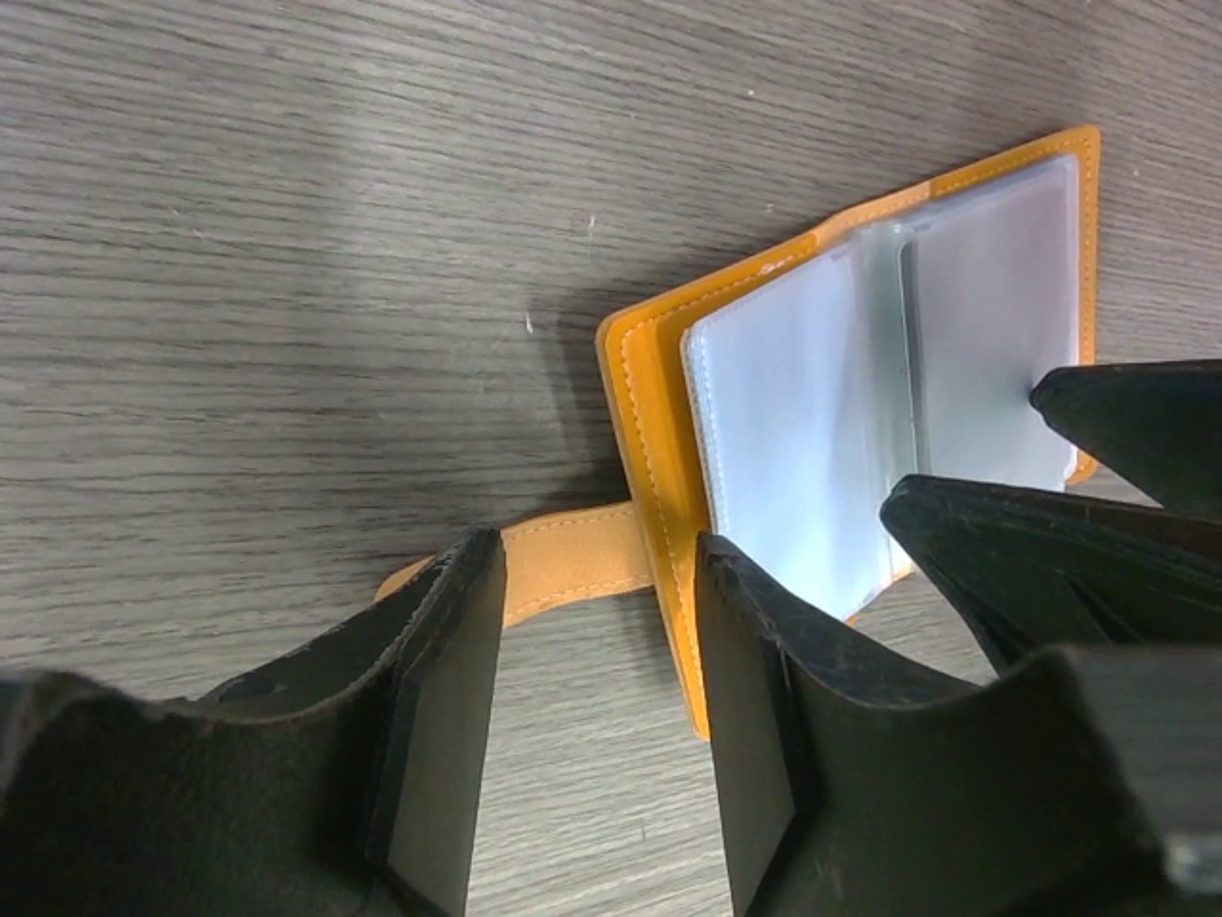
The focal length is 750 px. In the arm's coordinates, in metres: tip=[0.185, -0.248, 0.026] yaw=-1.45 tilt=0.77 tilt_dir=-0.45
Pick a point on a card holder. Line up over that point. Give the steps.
Card holder: at (841, 383)
Where the gripper would land: (579, 542)
Gap right in the image ≈ 0.059 m
Gap up in the image ≈ 0.030 m
Image right, in the arm's axes = (cos(yaw), sin(yaw)) = (cos(-1.45), sin(-1.45)) = (0.121, -0.993)
Image up, in the arm's axes = (-sin(yaw), cos(yaw)) = (0.993, 0.121)
Move = gap right * image right + gap up * image up = 0.059 * (0.121, -0.993) + 0.030 * (0.993, 0.121) = (0.037, -0.055) m
Goal = tip + move = (0.185, -0.248) + (0.037, -0.055) = (0.222, -0.303) m
Distance to move = sqrt(0.037^2 + (-0.055)^2) = 0.066 m
Lined up to begin with (within 0.02 m)? 0.066 >= 0.02, so no
